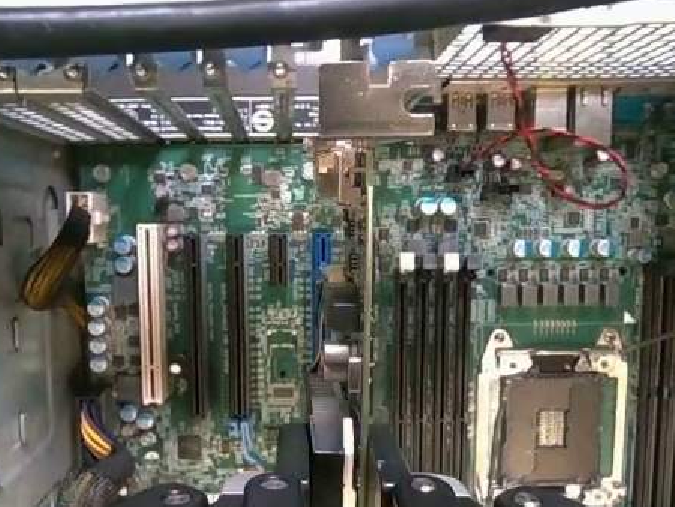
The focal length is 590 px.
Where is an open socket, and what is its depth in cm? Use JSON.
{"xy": [554, 432], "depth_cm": 29.5}
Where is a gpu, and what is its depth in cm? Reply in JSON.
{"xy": [332, 407], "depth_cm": 15.2}
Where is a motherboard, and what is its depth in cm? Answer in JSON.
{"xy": [278, 207], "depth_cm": 28.6}
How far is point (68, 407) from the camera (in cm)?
28.2
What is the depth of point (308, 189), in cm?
28.5
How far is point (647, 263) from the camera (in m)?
0.286
